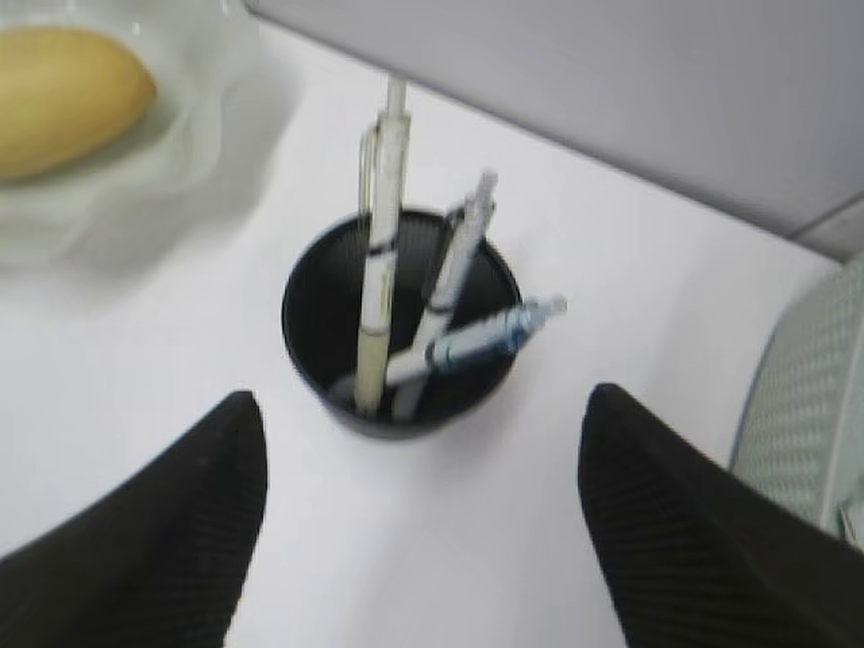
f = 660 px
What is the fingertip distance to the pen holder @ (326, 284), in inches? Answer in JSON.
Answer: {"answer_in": 5.4}
